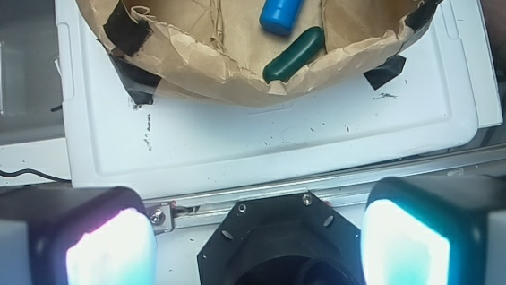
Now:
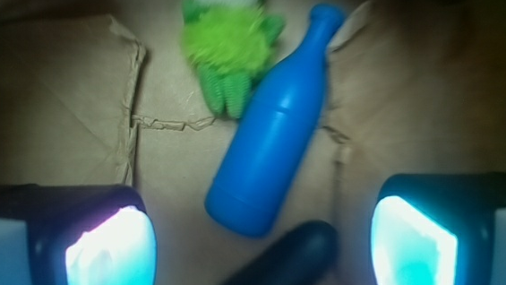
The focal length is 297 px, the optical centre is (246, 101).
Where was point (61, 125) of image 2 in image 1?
out of view
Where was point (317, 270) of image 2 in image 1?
[316, 46]
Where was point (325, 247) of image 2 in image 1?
[318, 36]
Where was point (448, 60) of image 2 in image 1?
out of view
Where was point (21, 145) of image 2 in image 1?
[156, 11]
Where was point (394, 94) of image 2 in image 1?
out of view
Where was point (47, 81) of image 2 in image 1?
out of view
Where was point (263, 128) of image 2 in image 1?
out of view
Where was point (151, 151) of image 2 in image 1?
[227, 7]
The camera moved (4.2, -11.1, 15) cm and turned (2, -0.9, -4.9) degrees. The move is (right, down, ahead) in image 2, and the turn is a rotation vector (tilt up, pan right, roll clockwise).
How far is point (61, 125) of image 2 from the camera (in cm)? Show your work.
Match in image 1: out of view, so can't triangulate
Depth by eye ≈ 15.2 cm
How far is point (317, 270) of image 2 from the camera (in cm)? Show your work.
Match in image 1: (316, 46)
Lens distortion: too large to triangulate
Depth by eye ≈ 12.8 cm
